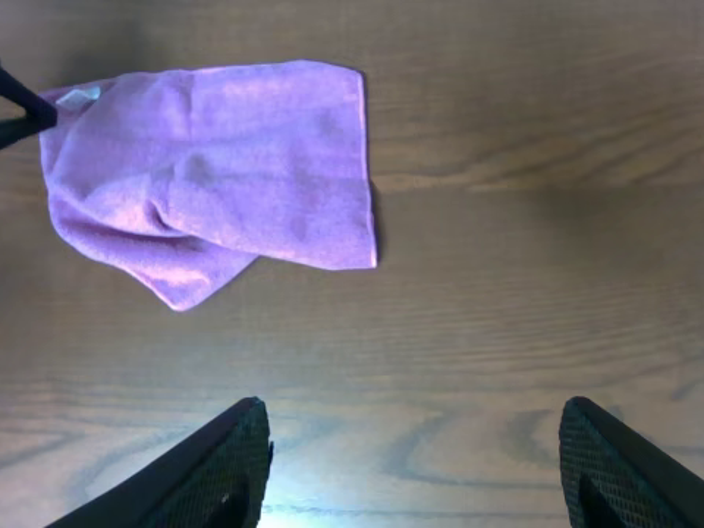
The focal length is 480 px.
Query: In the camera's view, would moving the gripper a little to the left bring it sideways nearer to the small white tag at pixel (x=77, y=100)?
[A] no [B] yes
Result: B
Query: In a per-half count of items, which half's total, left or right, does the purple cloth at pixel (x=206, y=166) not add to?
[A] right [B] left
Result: A
